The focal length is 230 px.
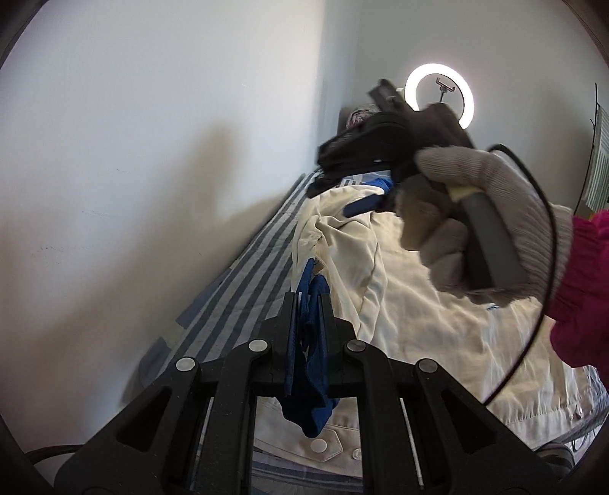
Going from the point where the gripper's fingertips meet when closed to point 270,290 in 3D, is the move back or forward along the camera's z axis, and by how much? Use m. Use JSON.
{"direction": "forward", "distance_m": 0.160}

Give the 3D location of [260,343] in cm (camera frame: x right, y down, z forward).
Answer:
(-1.6, 3.6, 7.6)

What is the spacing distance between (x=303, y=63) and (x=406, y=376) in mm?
630

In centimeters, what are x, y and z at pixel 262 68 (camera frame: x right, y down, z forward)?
(-7.0, -28.3, 30.3)

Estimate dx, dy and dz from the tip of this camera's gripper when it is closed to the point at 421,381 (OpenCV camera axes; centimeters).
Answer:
(3.6, 0.9, -7.5)

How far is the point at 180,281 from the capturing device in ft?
0.828

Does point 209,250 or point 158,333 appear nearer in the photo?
point 158,333

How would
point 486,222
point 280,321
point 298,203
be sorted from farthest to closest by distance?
1. point 298,203
2. point 486,222
3. point 280,321

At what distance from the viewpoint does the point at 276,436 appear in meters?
0.144

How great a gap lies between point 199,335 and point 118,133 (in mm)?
209

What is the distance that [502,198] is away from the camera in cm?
10.8

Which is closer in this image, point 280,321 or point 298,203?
point 280,321

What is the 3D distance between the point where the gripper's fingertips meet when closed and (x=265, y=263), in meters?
0.207

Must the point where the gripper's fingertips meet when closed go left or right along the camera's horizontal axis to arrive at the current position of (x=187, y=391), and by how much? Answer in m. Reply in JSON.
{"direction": "left", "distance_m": 0.034}

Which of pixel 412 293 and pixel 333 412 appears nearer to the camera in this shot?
pixel 333 412

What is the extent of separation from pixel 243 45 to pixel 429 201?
312 mm

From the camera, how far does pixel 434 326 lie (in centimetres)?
25.6

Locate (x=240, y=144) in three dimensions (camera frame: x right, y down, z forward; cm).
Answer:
(-9.8, -14.5, 32.3)

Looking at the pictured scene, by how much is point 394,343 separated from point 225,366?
0.755 ft

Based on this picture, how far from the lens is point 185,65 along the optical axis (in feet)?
0.533

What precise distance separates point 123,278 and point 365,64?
71.92 inches

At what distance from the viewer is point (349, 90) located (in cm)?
127.9

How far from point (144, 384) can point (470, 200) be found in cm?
33.3

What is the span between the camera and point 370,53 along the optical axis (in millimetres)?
1235

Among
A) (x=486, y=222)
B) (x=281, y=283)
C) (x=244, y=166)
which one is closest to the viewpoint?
(x=486, y=222)

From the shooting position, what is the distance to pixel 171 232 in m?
0.224

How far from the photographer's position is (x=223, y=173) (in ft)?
0.993
